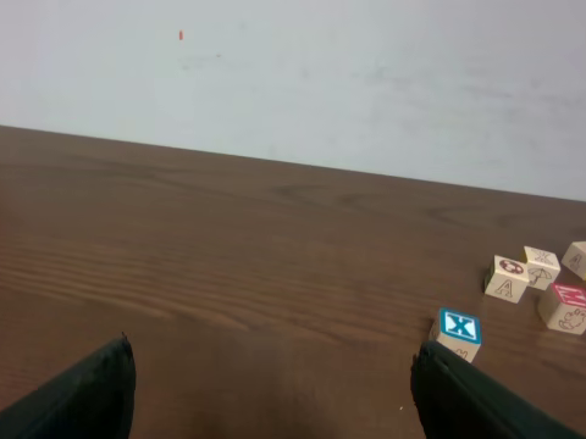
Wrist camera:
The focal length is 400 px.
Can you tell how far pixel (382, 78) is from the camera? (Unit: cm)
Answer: 54.1 centimetres or so.
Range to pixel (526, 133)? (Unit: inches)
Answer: Pixel (526, 133) sits about 22.2 inches away.
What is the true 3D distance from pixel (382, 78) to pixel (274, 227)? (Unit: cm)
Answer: Roughly 26.1 centimetres in a straight line.
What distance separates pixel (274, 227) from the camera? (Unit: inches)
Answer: About 17.8 inches.
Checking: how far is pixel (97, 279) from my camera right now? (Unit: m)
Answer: Looks like 0.343 metres.
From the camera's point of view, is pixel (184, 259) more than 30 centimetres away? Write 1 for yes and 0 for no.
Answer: 1
